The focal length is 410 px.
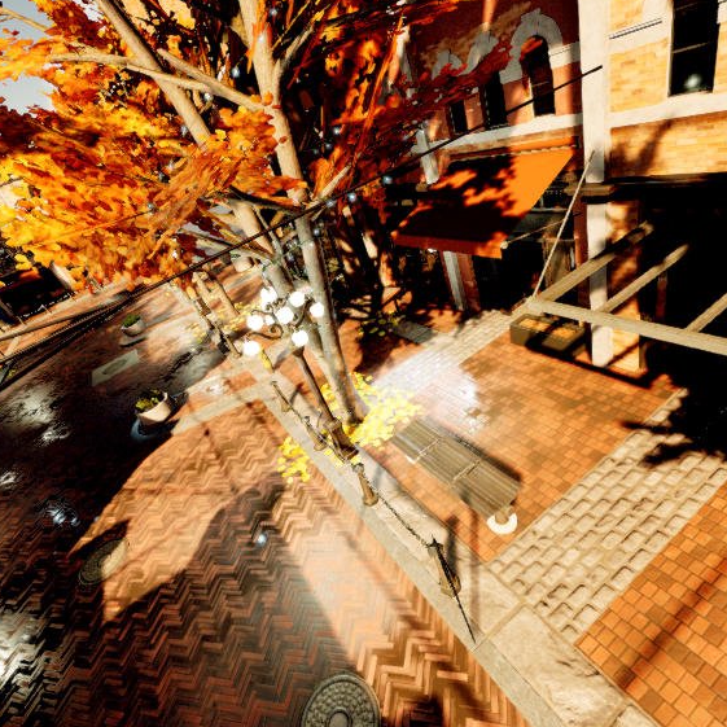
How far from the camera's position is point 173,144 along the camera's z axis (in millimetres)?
7387

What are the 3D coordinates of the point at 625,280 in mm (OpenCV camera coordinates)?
(4241, -1331, 6857)

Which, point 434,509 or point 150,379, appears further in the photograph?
point 150,379

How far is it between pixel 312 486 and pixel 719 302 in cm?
661

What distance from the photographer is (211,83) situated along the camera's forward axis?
5005 mm

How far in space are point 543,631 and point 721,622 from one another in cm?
175

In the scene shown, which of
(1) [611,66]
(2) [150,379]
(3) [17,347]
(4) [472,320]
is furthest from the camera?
(3) [17,347]

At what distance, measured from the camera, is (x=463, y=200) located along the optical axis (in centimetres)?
808

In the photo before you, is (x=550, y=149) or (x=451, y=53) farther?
(x=451, y=53)

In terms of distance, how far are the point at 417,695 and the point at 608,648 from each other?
2167 mm

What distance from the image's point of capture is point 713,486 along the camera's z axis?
5471mm

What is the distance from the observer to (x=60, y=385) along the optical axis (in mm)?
18092

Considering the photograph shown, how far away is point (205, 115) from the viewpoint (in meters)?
6.58

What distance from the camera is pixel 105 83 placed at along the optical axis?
42.0 ft

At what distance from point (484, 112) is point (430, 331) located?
501 centimetres

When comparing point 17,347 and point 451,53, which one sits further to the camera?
point 17,347

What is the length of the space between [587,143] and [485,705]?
7.30 metres

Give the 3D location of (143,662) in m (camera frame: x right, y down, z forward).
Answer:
(-3.34, 4.55, 6.09)

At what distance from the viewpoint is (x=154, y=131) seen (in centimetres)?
737

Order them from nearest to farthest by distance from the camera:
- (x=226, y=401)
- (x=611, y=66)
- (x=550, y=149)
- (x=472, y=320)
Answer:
(x=611, y=66)
(x=550, y=149)
(x=472, y=320)
(x=226, y=401)

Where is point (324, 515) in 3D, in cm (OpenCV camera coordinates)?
(-70, 272, 733)

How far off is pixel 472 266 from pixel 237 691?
9665 millimetres

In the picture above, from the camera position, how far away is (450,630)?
5157 millimetres
